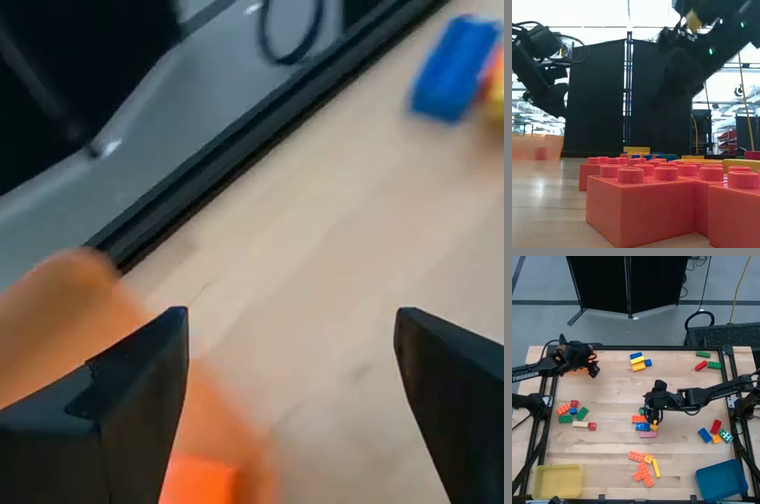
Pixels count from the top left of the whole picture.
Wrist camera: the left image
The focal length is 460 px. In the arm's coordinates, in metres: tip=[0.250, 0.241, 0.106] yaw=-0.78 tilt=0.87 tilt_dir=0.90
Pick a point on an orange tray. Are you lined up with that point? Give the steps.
Orange tray: at (9, 371)
Going straight down, the gripper lands at: (303, 418)
Gap right in the picture ≈ -0.137 m
Gap up in the picture ≈ 0.021 m
Picture right, in the arm's axes = (cos(yaw), sin(yaw)) = (cos(-0.78), sin(-0.78)) = (0.711, -0.703)
Picture up, in the arm's axes = (-sin(yaw), cos(yaw)) = (0.703, 0.711)
Move = gap right × picture right + gap up × picture up = -0.137 × (0.711, -0.703) + 0.021 × (0.703, 0.711) = (-0.083, 0.111) m
Target = tip + move = (0.250, 0.241) + (-0.083, 0.111) = (0.167, 0.352) m
Distance to move = √((-0.083)² + 0.111²) = 0.139 m
Lined up (within 0.02 m)? 0.139 ≥ 0.02, so no
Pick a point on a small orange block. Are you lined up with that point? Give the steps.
Small orange block: at (197, 482)
Going straight down, the gripper lands at: (303, 418)
Gap right in the picture ≈ -0.045 m
Gap up in the picture ≈ -0.027 m
Picture right, in the arm's axes = (cos(yaw), sin(yaw)) = (cos(-0.78), sin(-0.78)) = (0.711, -0.703)
Picture up, in the arm's axes = (-sin(yaw), cos(yaw)) = (0.703, 0.711)
Move = gap right × picture right + gap up × picture up = -0.045 × (0.711, -0.703) + (-0.027) × (0.703, 0.711) = (-0.051, 0.012) m
Target = tip + move = (0.250, 0.241) + (-0.051, 0.012) = (0.199, 0.253) m
Distance to move = √((-0.051)² + 0.012²) = 0.052 m
Lined up (within 0.02 m)? 0.052 ≥ 0.02, so no
